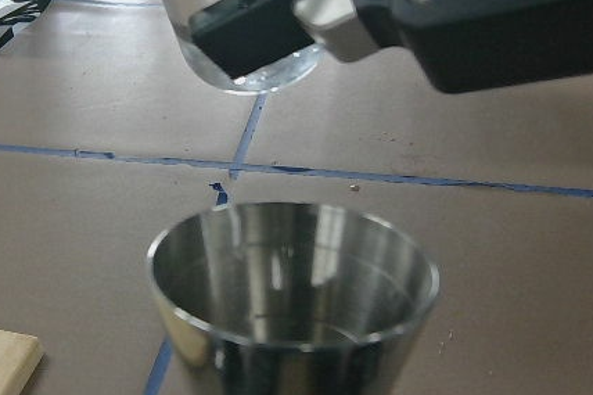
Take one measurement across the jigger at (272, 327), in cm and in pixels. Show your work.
Physical span ≈ 7.5 cm
Edge pixels: (165, 327), (419, 327)
Span in the image = 419 − 165 = 254 px
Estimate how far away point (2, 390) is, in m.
0.420
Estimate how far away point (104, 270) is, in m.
0.530
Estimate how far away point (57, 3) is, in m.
1.064
